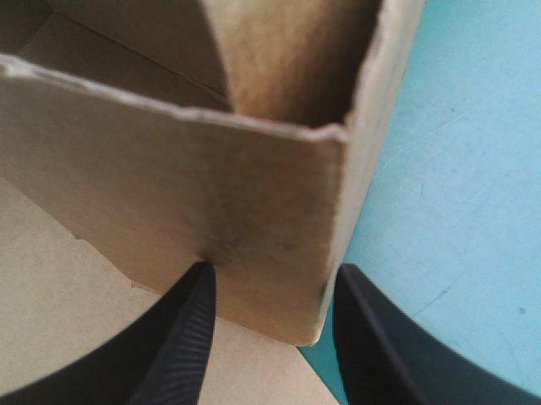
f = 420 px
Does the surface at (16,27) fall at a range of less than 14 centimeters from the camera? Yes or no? no
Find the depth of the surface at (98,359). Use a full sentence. The estimated depth of the surface at (98,359) from the camera is 7.1 centimeters.
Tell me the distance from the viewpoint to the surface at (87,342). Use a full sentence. From the viewpoint of this photo, the surface at (87,342) is 24.5 centimeters away.
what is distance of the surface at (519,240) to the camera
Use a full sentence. The distance between the lens and the surface at (519,240) is 22.6 centimeters.
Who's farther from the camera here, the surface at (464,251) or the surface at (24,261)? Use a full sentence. Seen from the camera, of the surface at (464,251) and the surface at (24,261) the further one is the surface at (24,261).
